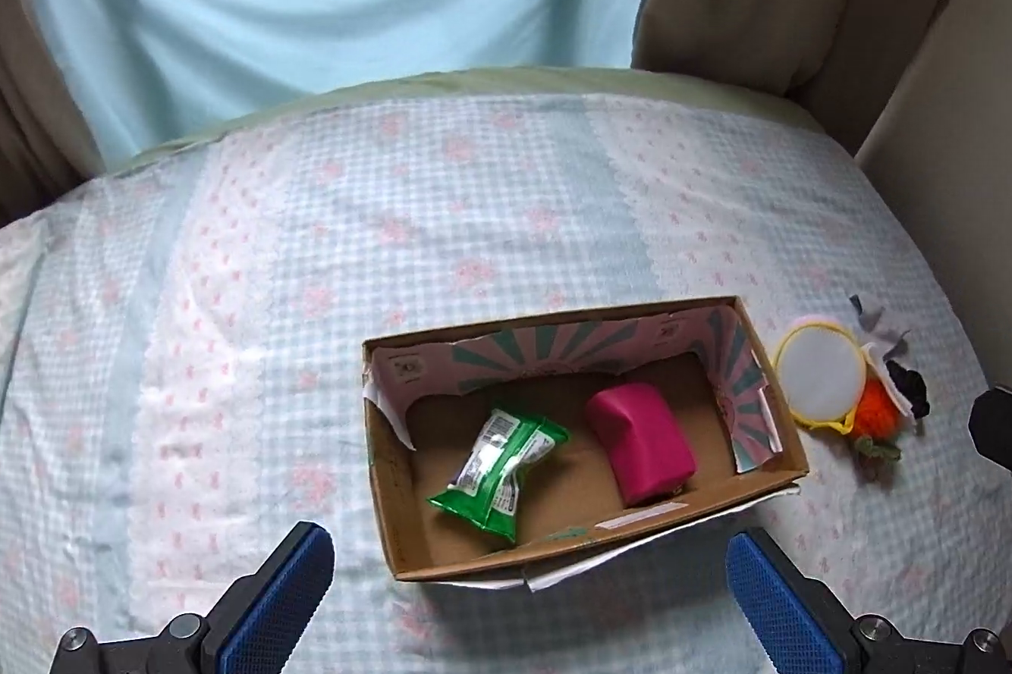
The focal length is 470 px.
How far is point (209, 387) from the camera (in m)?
0.41
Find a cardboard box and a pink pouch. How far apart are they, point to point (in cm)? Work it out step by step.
Cardboard box: pixel (432, 387), depth ≈ 40.1 cm
Pink pouch: pixel (630, 418), depth ≈ 37.7 cm
Offset in the image plane ≈ 16.9 cm
Depth offset = 40.1 - 37.7 = 2.4 cm
Total distance = √(offset in the image plane² + depth offset²) = √(16.9² + 2.4²) = 17.1 cm
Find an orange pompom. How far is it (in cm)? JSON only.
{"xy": [879, 418], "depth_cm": 39.0}
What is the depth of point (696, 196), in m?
0.55
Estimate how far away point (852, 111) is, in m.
0.70
